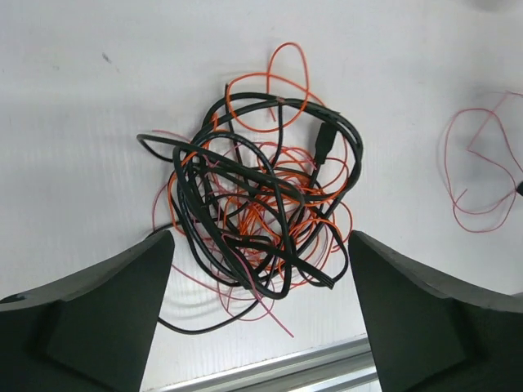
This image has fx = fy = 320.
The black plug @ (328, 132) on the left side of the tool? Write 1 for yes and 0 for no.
0
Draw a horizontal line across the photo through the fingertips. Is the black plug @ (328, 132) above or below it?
above
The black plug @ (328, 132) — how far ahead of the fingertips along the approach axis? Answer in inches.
6 inches
